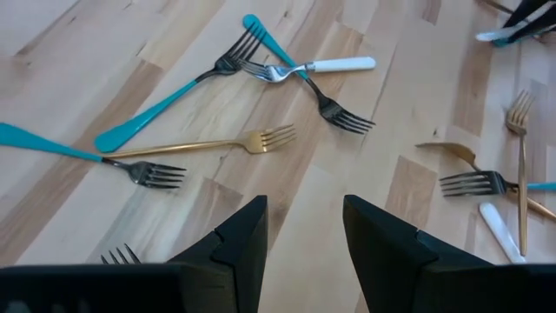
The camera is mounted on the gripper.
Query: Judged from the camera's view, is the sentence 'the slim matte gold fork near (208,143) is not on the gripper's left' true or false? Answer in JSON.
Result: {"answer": "false"}
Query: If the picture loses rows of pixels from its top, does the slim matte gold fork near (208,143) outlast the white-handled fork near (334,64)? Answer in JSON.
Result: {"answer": "yes"}
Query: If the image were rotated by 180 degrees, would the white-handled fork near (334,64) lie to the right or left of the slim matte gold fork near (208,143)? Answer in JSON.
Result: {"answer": "left"}
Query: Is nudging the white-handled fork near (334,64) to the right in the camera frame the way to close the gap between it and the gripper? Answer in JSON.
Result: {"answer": "no"}
